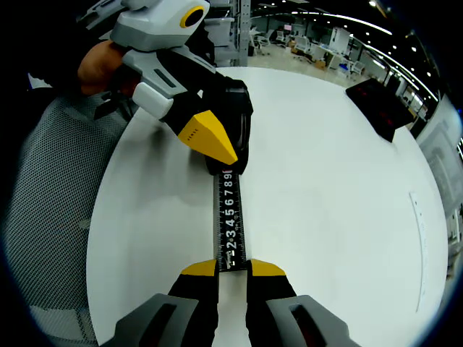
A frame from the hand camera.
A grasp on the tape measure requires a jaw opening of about 24 mm.
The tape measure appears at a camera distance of 119 mm.
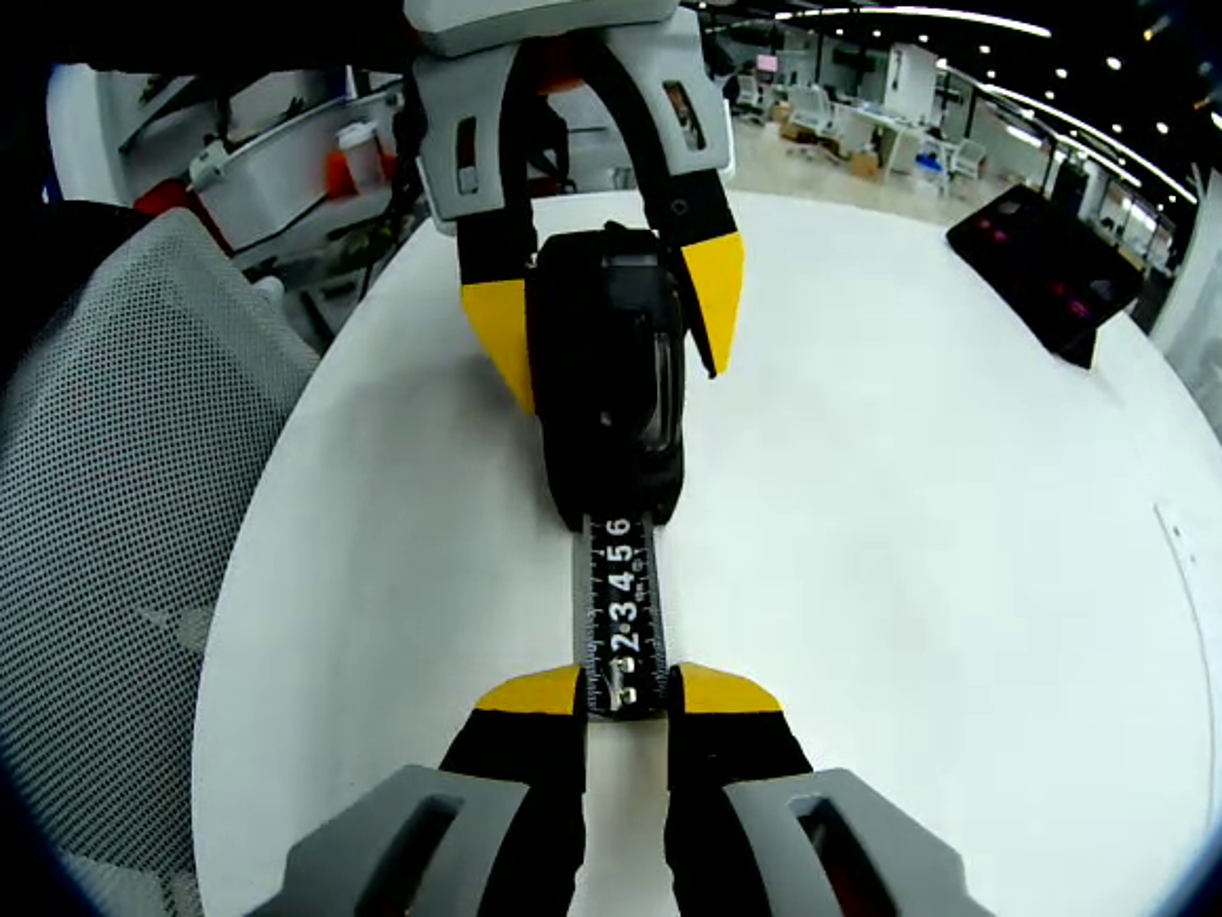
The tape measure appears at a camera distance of 119 mm.
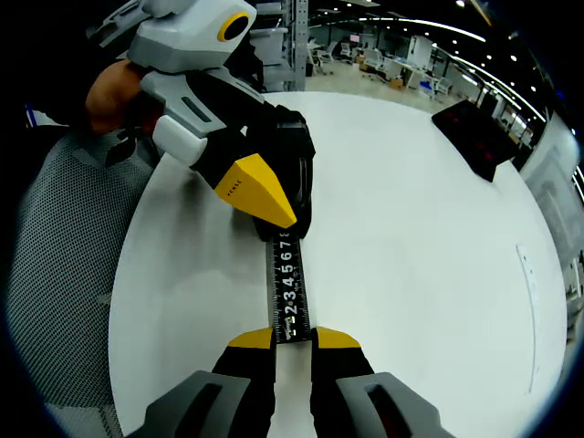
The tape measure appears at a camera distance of 111 mm.
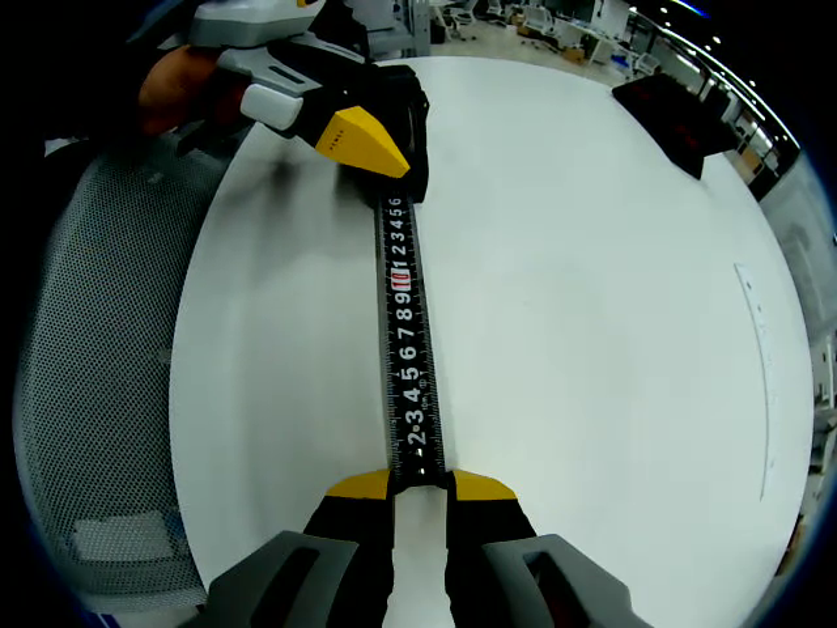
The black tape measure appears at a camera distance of 109 mm.
